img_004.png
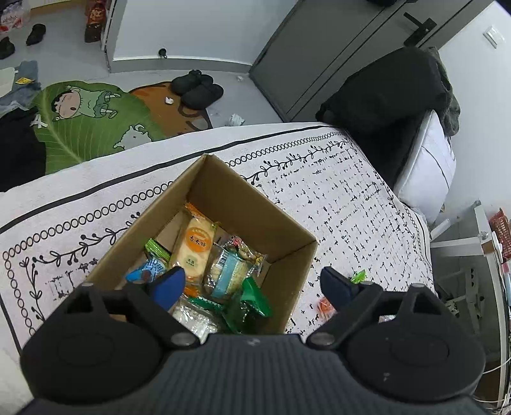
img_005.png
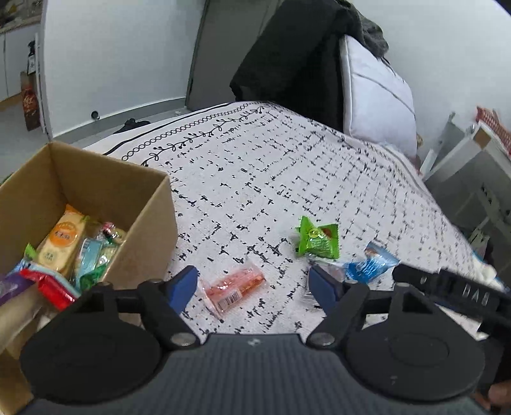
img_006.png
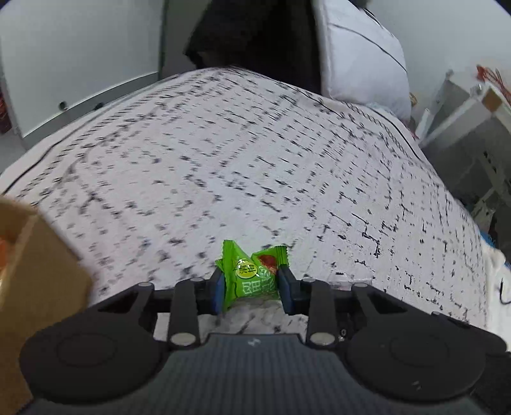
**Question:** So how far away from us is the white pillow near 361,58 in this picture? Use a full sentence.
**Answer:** The camera sees the white pillow near 361,58 at a depth of 0.360 m.

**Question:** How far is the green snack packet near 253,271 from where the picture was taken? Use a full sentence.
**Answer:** The green snack packet near 253,271 is at a depth of 0.144 m.

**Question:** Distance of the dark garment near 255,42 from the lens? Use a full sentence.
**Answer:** In this image, the depth of the dark garment near 255,42 is roughly 0.370 m.

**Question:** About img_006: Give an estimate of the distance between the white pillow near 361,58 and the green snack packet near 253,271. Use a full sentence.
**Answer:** The straight-line distance between the white pillow near 361,58 and the green snack packet near 253,271 is 0.458 m.

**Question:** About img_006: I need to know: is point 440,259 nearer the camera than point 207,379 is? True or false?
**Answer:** False

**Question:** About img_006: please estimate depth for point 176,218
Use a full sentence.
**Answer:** From the lens, point 176,218 is about 0.209 m away.

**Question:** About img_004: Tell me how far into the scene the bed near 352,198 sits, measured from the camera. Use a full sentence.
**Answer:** The camera depth at the bed near 352,198 is 0.469 m.

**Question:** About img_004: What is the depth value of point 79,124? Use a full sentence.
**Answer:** The camera sees point 79,124 at a depth of 0.690 m.

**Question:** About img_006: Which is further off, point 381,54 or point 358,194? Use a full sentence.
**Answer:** Of point 381,54 and point 358,194, the more remote from the camera is point 381,54.

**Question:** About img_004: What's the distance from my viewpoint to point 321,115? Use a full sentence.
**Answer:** The camera is separated from point 321,115 by 0.640 m.

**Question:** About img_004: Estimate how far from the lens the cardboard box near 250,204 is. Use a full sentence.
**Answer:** From where the picture was taken, the cardboard box near 250,204 is about 0.253 m away.

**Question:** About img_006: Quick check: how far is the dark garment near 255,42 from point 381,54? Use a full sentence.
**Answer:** The vector from the dark garment near 255,42 to point 381,54 has a length of 0.286 m.

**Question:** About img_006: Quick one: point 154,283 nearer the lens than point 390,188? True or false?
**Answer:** True

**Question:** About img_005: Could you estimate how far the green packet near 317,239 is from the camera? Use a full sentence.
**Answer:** The camera depth at the green packet near 317,239 is 0.253 m.

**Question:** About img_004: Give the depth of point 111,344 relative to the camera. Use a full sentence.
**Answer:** Point 111,344 appears at a camera distance of 0.050 m.

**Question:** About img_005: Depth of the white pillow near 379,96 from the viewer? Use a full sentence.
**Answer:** The distance between the lens and the white pillow near 379,96 is 0.472 m.

